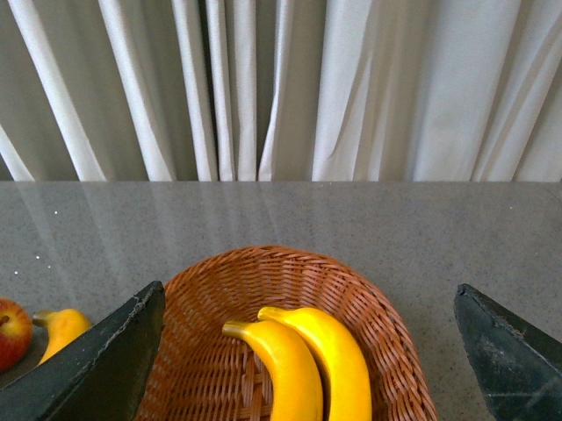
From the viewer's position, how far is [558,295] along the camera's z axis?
0.402 metres

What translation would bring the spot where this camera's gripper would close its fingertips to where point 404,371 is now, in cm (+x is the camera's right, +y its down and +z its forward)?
(8.6, 9.7, 16.3)

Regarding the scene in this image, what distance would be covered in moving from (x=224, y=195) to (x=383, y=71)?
0.325m

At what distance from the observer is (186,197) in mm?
609

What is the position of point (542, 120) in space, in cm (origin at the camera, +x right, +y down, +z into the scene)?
(42.3, -15.2, 56.1)

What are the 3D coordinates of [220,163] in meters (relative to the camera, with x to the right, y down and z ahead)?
(-0.109, -0.093, 0.635)

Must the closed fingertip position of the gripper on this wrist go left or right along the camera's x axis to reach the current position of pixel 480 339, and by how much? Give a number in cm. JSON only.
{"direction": "right", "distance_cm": 4.3}

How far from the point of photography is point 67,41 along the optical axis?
21.50 inches

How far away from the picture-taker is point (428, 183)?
0.630 m

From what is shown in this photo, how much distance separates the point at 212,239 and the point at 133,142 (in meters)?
0.290

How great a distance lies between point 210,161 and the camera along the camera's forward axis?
63.4 centimetres

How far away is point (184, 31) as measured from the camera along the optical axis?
0.507m

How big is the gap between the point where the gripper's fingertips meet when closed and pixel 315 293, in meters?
0.276

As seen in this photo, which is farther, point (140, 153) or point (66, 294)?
point (140, 153)

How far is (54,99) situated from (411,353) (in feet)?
2.120

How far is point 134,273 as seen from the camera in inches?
17.80

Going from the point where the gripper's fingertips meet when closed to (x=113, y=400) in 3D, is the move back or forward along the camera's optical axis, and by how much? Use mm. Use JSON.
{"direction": "back", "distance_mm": 26}

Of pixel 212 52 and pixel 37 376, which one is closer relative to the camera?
pixel 37 376

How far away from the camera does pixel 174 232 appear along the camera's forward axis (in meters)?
0.524

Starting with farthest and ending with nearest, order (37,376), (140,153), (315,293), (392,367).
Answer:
1. (140,153)
2. (315,293)
3. (392,367)
4. (37,376)

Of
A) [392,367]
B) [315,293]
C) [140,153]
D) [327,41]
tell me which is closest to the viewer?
[392,367]

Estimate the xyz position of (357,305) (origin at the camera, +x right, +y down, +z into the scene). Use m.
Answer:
(0.073, 0.087, 0.333)

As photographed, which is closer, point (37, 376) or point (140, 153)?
point (37, 376)

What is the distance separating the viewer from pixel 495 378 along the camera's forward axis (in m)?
0.083

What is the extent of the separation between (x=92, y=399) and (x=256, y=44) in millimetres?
541

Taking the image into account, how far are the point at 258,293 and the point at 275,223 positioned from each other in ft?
0.572

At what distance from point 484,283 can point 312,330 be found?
245 mm
